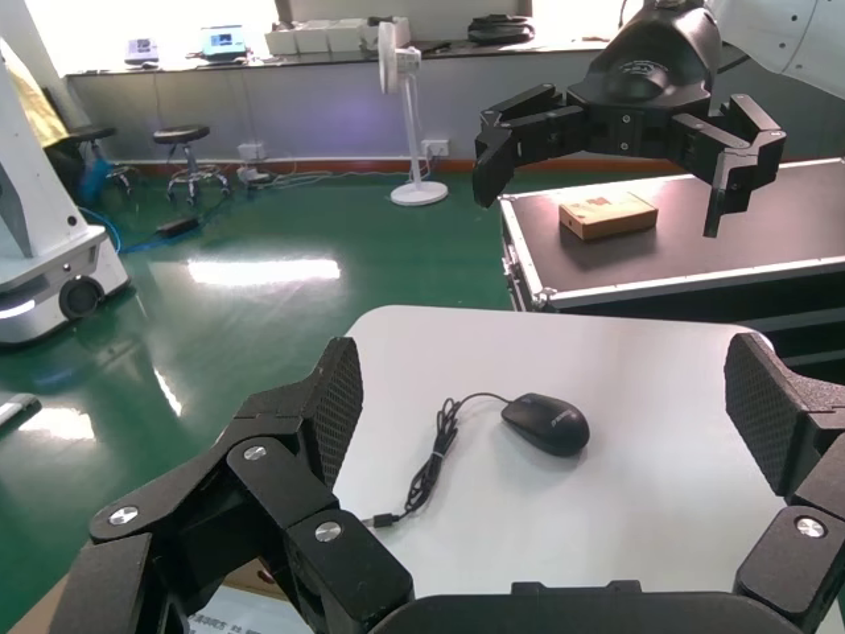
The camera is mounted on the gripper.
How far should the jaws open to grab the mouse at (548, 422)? about 57 millimeters
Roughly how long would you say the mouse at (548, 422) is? about 92 millimeters
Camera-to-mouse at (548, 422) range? about 608 millimeters
